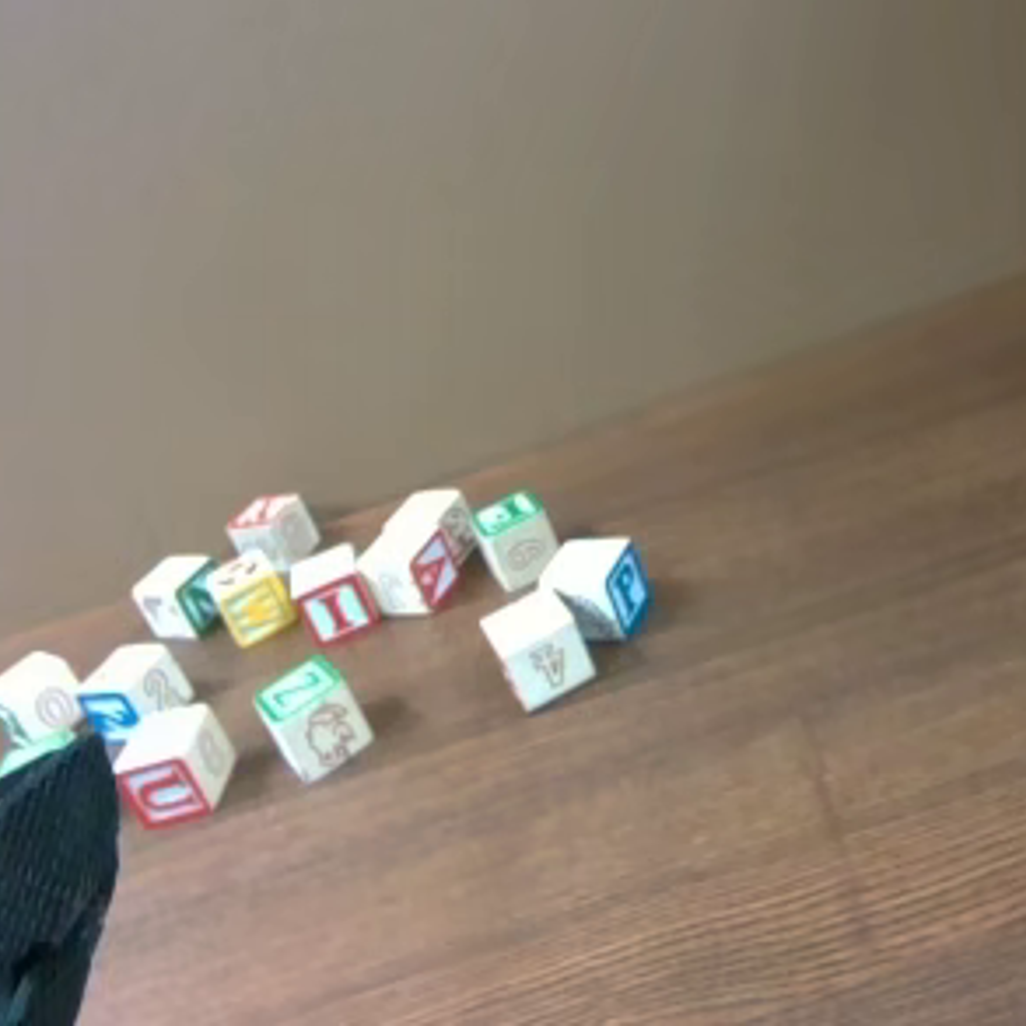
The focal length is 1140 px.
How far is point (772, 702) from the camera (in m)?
0.398
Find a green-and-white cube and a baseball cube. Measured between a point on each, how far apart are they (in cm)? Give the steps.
Green-and-white cube: pixel (509, 523), depth ≈ 50.5 cm
Baseball cube: pixel (306, 705), depth ≈ 42.9 cm
Gap in the image plane ≈ 9.0 cm
Depth gap = 50.5 − 42.9 = 7.6 cm
Total distance = √(gap in the image plane² + depth gap²) = √(9.0² + 7.6²) = 11.8 cm
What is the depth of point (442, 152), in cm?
58.2
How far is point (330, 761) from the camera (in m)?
0.435
